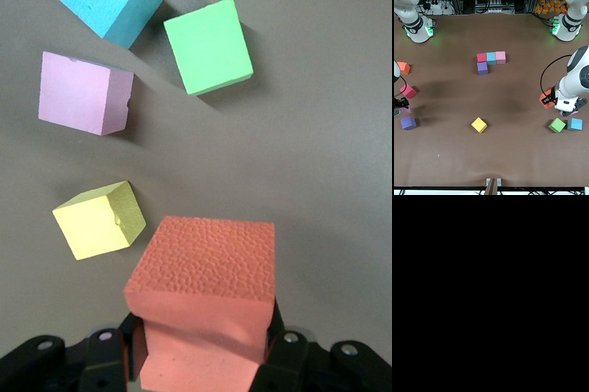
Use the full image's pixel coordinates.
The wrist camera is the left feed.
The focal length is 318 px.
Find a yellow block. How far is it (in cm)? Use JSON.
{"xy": [99, 220], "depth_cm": 31.9}
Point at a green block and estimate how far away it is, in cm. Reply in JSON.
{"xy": [208, 46], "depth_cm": 26.2}
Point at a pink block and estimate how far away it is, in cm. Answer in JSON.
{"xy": [86, 92], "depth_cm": 28.1}
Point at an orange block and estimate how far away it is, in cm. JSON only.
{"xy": [206, 273], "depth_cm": 12.4}
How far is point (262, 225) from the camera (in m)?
0.155
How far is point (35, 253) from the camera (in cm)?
40.4
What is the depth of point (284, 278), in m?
0.393
